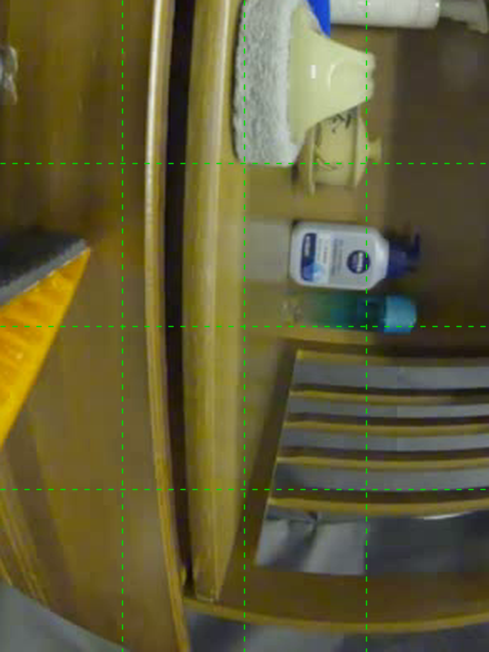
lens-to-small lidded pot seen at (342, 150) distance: 41.4 cm
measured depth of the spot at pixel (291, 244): 49.6 cm
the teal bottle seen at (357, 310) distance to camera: 51.5 cm
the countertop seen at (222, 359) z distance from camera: 21.6 cm
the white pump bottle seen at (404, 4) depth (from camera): 38.4 cm
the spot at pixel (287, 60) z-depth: 17.0 cm
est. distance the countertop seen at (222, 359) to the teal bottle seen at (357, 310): 32.9 cm
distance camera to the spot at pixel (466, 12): 39.2 cm
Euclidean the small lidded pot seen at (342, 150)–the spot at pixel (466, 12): 19.8 cm
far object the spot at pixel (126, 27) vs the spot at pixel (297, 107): the spot at pixel (297, 107)
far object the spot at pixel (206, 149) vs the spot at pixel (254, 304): the spot at pixel (254, 304)
